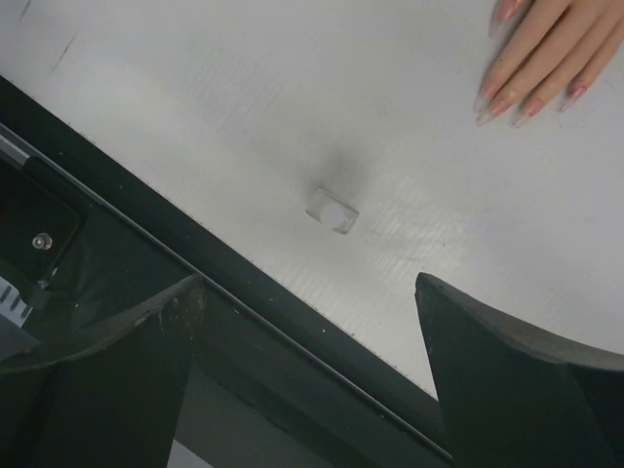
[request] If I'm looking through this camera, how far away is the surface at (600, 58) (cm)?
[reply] 25.7 cm.
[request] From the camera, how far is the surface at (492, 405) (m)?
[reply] 0.087 m.
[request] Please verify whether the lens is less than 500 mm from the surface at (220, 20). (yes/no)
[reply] Yes.
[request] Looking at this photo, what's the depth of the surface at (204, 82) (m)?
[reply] 0.287 m.
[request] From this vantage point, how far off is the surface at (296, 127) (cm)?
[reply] 28.9 cm.
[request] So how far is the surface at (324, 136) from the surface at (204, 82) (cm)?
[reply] 10.0 cm.
